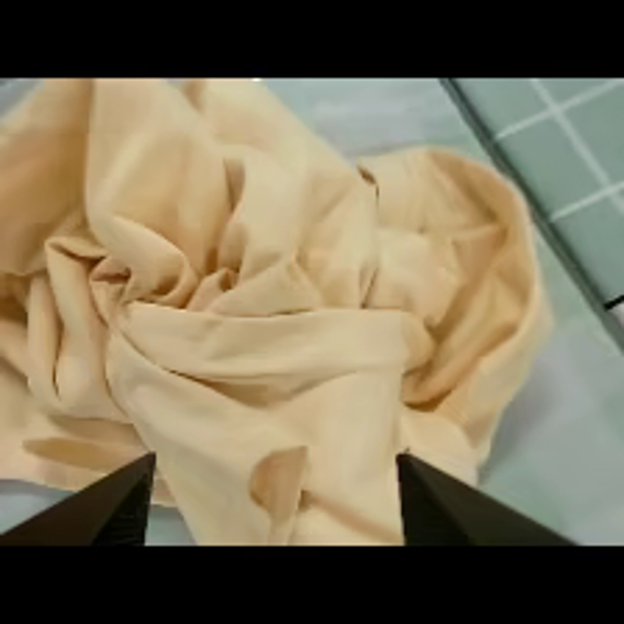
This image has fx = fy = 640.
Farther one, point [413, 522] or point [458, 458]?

Point [458, 458]

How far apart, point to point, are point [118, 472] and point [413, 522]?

8.4 centimetres

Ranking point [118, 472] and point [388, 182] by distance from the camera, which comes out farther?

Point [388, 182]

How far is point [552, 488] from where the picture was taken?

28.3 centimetres

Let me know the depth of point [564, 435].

29.1 centimetres

